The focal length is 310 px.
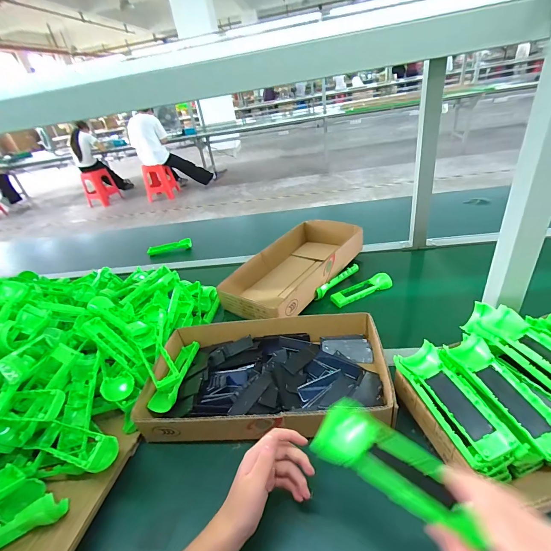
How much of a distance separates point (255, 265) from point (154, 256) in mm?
515

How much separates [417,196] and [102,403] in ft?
2.97

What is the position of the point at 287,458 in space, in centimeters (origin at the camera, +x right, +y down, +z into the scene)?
(1.6, 24.9, 41.4)

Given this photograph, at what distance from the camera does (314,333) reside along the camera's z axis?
649 mm

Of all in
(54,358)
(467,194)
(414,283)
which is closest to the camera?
(54,358)

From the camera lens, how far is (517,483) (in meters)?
0.40

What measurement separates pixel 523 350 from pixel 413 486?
23.3 centimetres

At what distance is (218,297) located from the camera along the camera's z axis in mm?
825

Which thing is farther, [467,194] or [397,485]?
[467,194]

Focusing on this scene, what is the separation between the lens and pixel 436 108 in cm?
74.1

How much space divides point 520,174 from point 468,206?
919 mm

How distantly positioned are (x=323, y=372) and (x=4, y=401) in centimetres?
51.0

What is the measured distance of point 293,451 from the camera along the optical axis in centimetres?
41.4

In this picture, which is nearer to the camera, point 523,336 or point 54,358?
point 523,336

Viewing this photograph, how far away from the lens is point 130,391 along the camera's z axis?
0.54m

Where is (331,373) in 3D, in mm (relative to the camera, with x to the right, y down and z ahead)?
(103, 181, 564)

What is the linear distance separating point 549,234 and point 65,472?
1293 mm

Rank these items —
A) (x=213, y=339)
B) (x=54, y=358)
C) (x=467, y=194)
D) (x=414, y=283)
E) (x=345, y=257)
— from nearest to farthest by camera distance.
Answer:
(x=54, y=358), (x=213, y=339), (x=345, y=257), (x=414, y=283), (x=467, y=194)

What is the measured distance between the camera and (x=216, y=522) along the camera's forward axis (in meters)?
0.36

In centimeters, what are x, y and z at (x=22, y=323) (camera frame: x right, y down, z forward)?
(-46.2, 8.7, 55.8)

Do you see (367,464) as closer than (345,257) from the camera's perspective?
Yes

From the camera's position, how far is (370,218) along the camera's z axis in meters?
1.93

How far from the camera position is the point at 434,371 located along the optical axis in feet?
1.45
